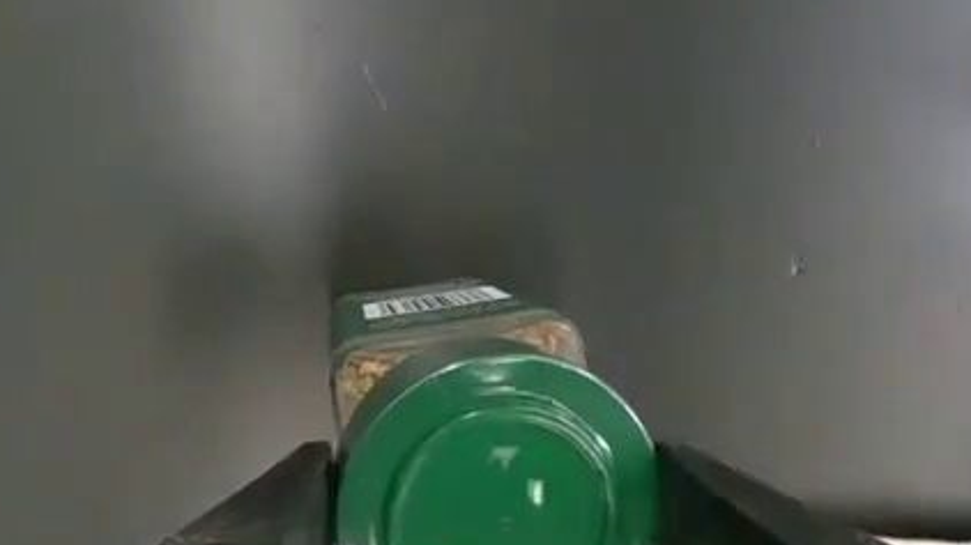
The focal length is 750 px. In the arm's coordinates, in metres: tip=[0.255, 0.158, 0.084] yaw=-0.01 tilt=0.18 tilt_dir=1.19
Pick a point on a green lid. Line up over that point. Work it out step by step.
Green lid: at (500, 461)
Spot straight below the gripper: (510, 483)
Offset right in the picture ≈ -0.003 m
Offset up in the picture ≈ 0.008 m
Picture right, in the arm's axes = (cos(yaw), sin(yaw)) = (cos(-0.01), sin(-0.01)) = (1.000, -0.010)
Picture up, in the arm's axes = (-sin(yaw), cos(yaw)) = (0.010, 1.000)
Move = offset right * picture right + offset up * picture up = -0.003 * (1.000, -0.010) + 0.008 * (0.010, 1.000) = (-0.003, 0.008) m
New position = tip + move = (0.255, 0.158) + (-0.003, 0.008) = (0.252, 0.166) m
Distance to move = sqrt((-0.003)^2 + 0.008^2) = 0.009 m
Lined up before the move (within 0.02 m)? 0.009 < 0.02, so yes
